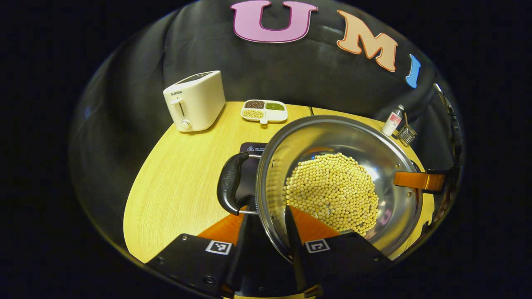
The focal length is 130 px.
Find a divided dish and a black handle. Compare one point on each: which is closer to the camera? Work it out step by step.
Divided dish: pixel (264, 110), depth ≈ 38.5 cm
Black handle: pixel (230, 182), depth ≈ 12.8 cm
Comparison: 12.8 < 38.5
Closer: black handle
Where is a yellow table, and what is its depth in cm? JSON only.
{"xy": [178, 187], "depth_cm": 20.9}
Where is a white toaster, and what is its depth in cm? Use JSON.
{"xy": [195, 101], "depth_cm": 24.5}
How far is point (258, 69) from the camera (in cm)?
36.1
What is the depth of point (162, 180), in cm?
21.1
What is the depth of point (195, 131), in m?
0.304
